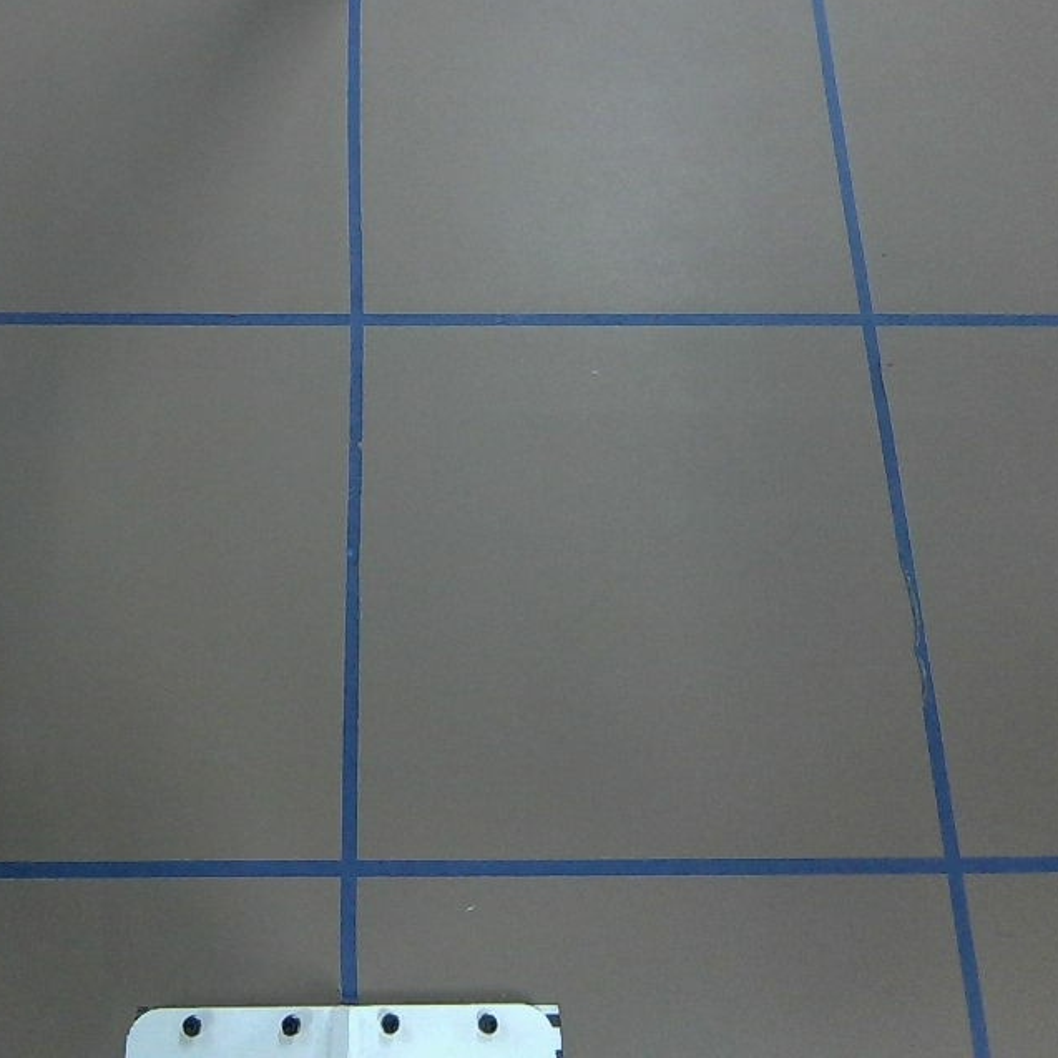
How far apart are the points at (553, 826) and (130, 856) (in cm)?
27.9
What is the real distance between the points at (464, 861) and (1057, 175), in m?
0.728
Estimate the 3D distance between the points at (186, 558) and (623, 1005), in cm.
41.3
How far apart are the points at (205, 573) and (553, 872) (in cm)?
31.1
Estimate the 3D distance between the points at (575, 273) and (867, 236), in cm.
23.9
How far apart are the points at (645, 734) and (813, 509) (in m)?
0.212
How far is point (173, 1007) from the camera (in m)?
0.723
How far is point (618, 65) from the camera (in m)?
0.987
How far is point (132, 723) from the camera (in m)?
0.789
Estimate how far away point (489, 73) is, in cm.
98.4
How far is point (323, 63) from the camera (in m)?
0.986
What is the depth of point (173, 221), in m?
0.931
